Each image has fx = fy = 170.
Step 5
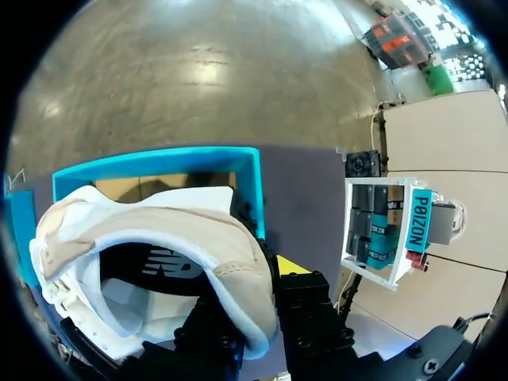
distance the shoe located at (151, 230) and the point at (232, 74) 1417 mm.
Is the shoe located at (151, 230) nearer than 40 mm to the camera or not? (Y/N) N.
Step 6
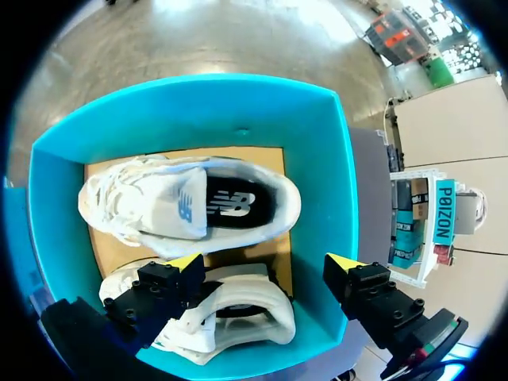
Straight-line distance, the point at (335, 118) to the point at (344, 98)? 1657 mm.
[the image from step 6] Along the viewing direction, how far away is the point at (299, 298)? 238 mm.
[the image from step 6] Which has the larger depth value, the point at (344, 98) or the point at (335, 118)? The point at (344, 98).
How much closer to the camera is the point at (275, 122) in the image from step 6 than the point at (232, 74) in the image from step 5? 894 mm.
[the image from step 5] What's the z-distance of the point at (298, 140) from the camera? 1291 mm.
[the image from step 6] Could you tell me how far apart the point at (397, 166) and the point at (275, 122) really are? 1410 mm.
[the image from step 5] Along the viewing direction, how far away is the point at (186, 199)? 108 mm.
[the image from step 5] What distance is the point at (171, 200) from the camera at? 105 mm.
